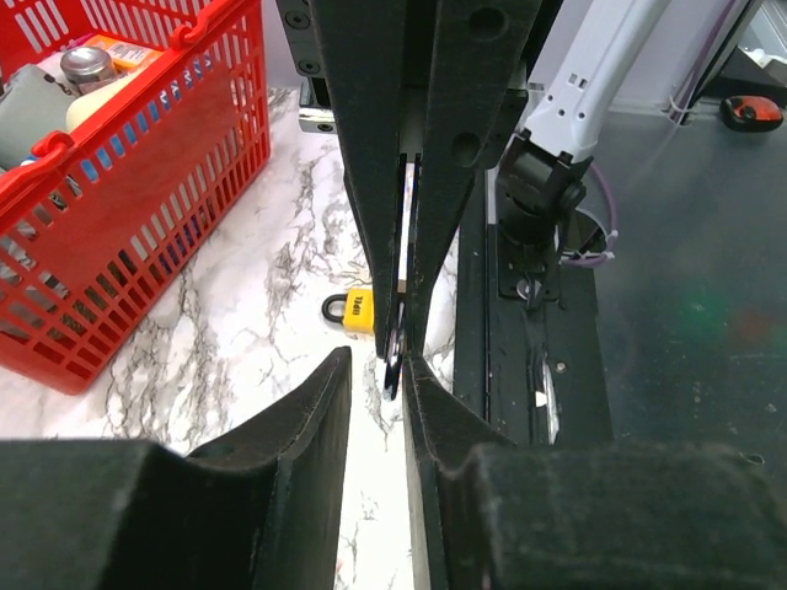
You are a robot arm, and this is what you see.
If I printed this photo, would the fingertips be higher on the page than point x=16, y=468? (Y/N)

Y.

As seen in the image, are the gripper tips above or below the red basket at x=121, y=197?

The gripper tips appear below the red basket at x=121, y=197 in the image.

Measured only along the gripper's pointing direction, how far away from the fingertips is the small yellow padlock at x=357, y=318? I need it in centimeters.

Projected onto the approach axis, the distance from the fingertips to the small yellow padlock at x=357, y=318 comes to 22.8cm.

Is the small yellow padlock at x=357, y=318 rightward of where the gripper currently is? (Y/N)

N

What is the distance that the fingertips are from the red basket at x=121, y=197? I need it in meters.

The gap between the jaw tips and the red basket at x=121, y=197 is about 0.361m.

